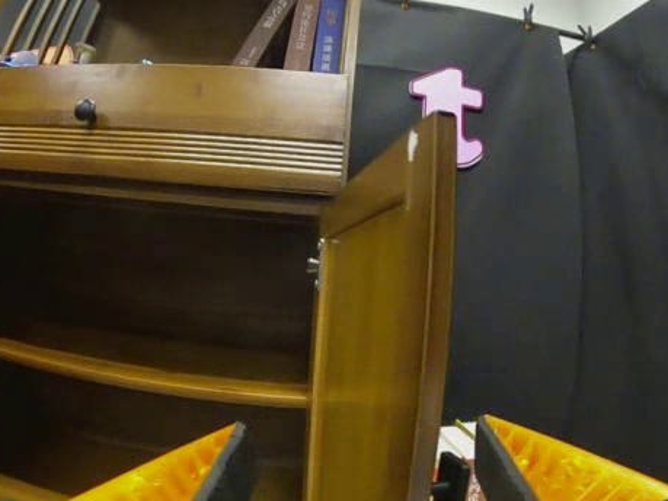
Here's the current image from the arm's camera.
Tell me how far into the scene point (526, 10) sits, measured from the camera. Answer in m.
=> 1.172
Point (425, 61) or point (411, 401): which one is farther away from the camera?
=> point (425, 61)
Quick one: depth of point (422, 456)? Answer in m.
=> 0.177
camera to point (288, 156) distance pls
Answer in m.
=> 0.467
